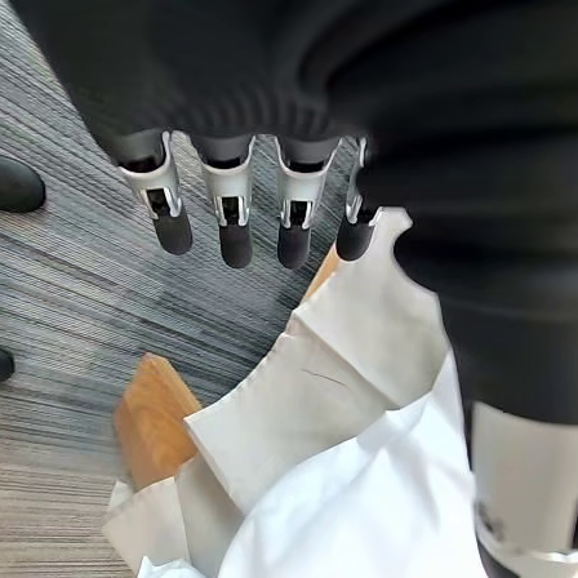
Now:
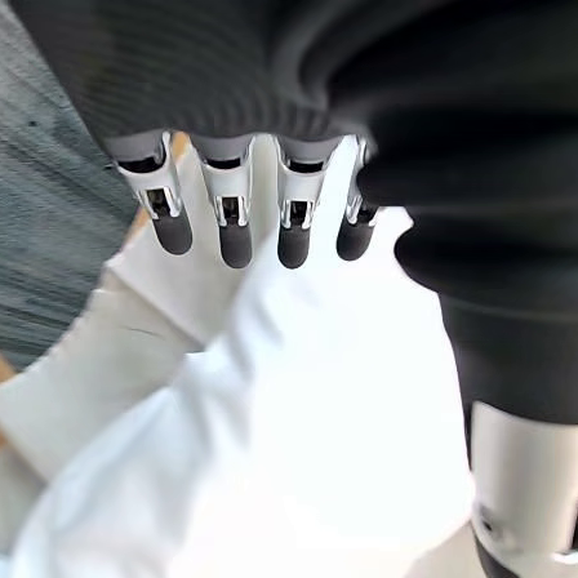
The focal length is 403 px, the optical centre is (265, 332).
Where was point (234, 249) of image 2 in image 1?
on the gripper
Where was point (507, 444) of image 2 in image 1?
on the gripper
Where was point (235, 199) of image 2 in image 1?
on the gripper
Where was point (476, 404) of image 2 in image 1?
on the gripper
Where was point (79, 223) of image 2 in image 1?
[250, 264]
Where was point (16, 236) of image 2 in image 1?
[201, 276]
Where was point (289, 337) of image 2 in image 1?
hidden
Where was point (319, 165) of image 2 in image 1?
on the gripper
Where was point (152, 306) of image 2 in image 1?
[336, 354]
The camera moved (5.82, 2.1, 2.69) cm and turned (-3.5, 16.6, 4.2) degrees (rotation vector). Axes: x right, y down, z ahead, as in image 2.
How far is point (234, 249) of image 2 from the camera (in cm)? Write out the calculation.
In image 1: it moves with the camera, so can't triangulate
Depth ≈ 16.6 cm
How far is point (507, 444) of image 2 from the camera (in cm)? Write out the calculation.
In image 1: it moves with the camera, so can't triangulate
Depth ≈ 7.2 cm
